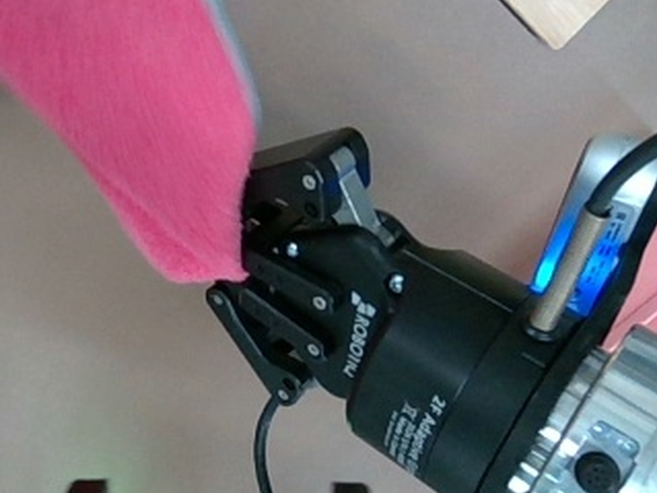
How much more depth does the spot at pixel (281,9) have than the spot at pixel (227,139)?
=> 173 millimetres
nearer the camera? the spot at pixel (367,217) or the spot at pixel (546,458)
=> the spot at pixel (546,458)
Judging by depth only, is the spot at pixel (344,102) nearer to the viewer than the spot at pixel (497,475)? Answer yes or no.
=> no
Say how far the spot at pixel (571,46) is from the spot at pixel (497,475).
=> 422 millimetres
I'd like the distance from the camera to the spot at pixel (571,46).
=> 601 millimetres
